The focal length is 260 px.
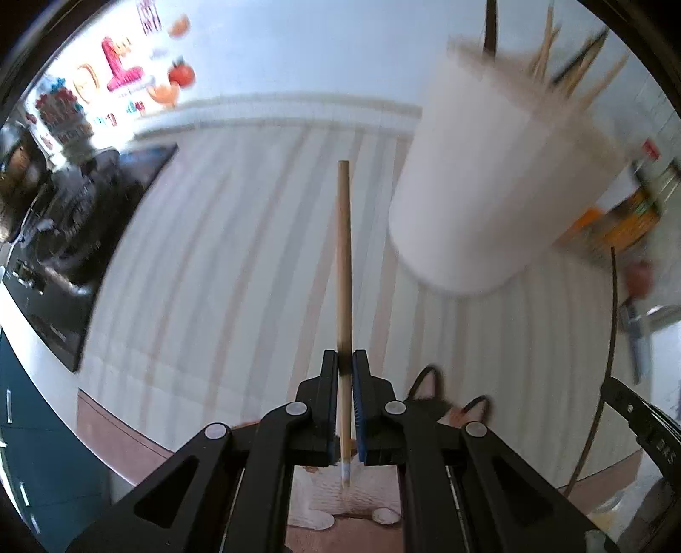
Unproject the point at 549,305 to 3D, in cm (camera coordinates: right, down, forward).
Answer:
(25.6, 2.3, 24.8)

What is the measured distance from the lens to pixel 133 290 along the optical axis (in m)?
0.24

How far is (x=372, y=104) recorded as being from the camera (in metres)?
0.30

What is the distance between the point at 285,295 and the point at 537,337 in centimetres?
28.2

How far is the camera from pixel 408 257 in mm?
232

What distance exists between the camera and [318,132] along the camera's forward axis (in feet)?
1.09

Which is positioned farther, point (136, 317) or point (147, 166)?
point (147, 166)

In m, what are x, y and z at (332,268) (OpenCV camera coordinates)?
(-0.010, -0.018, 0.251)

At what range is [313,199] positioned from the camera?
0.935 ft

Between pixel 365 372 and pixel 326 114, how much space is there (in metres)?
0.37

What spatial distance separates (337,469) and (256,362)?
115 mm

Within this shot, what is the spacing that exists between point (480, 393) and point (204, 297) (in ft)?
0.95

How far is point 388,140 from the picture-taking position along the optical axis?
32.4 cm

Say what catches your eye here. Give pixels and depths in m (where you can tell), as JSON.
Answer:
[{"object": "light wooden chopstick", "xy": [344, 263]}, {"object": "white utensil holder", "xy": [493, 187]}, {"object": "bench", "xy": [238, 255], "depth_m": 0.256}]

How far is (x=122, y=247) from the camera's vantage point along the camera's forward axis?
0.857 feet

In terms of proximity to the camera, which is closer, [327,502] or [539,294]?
[327,502]

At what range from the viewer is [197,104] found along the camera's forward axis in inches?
12.51

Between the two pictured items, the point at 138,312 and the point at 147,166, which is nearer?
the point at 138,312
